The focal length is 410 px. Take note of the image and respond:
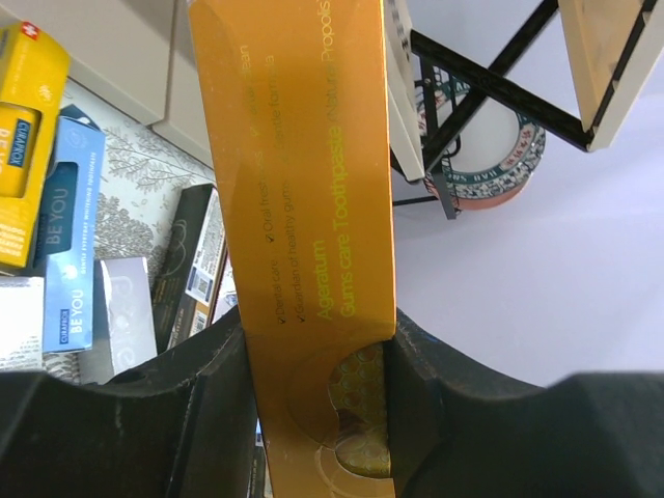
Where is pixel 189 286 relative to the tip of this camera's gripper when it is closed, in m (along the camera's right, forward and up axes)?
(-0.123, 0.225, -0.013)

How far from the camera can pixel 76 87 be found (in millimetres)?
329

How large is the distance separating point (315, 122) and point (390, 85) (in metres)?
0.31

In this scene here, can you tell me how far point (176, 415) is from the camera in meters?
0.06

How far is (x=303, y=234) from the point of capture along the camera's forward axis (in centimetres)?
9.6

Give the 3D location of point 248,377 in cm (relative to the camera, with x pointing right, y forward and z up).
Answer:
(-2.1, 11.3, -3.5)

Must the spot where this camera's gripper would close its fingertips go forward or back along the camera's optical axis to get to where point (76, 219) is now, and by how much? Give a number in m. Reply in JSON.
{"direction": "forward", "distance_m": 0.125}

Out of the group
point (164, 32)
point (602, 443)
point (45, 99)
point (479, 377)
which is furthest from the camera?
point (164, 32)

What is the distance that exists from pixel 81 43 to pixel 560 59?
73.2cm

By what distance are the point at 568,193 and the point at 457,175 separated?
12.14 inches

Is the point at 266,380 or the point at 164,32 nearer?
the point at 266,380

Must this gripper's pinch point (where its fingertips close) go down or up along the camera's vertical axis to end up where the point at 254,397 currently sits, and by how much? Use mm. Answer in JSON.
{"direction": "down", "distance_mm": 25}

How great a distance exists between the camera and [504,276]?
82.6 centimetres

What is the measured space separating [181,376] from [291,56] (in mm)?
67

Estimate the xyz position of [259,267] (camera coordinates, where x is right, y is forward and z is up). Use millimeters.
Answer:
(-15, 98, -3)

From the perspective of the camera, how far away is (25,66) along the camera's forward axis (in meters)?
0.26

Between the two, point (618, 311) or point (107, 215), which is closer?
point (107, 215)

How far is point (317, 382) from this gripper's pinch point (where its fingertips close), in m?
0.04

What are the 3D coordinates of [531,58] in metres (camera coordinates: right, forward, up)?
(0.365, 0.707, 0.341)

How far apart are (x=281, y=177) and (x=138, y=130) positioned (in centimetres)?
35.6

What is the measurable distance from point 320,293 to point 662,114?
3.243ft

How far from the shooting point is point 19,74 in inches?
9.98

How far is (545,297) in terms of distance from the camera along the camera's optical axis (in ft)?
2.58

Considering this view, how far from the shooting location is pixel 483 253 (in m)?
0.85

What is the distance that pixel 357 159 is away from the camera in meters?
0.09

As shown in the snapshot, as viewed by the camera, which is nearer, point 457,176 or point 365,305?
point 365,305

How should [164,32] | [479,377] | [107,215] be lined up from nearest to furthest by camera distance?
[479,377]
[107,215]
[164,32]
